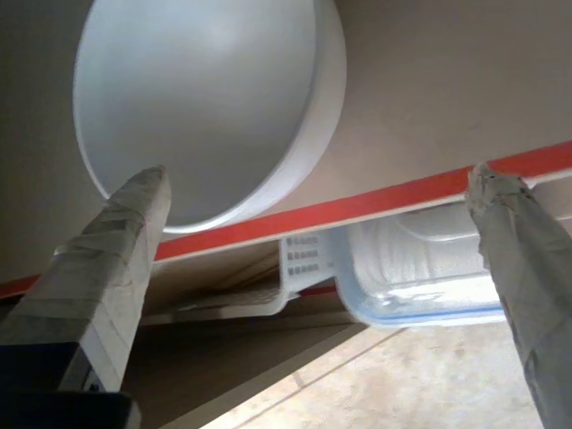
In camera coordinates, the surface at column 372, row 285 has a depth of 37.8 cm.
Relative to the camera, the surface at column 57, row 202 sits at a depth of 28.5 cm.
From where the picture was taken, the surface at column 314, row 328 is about 60.0 cm away.
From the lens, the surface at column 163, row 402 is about 34.9 cm away.
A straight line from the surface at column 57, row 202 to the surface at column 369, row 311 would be 25.7 cm long.
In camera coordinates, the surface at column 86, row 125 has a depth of 18.5 cm.
